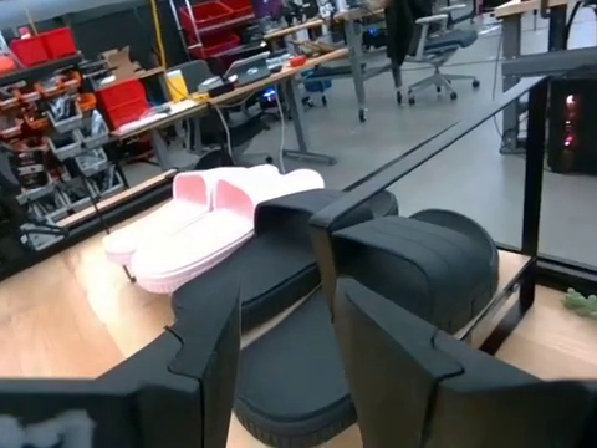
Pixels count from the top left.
how far sideways is the black slides at (394,259) from the tool tip
Measure in meters. Roughly is fine. Use signs: + is left. -0.08
How far must I push the gripper forward so the fingertips line up with the black slides at (394,259)? Measure in meters. Roughly is fine. 0.14
